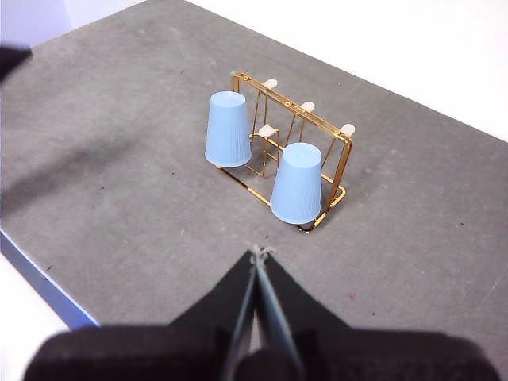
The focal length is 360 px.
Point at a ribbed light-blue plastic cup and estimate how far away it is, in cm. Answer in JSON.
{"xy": [228, 142], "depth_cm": 55.1}
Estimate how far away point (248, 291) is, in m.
0.100
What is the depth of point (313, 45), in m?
0.908
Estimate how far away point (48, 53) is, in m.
0.849
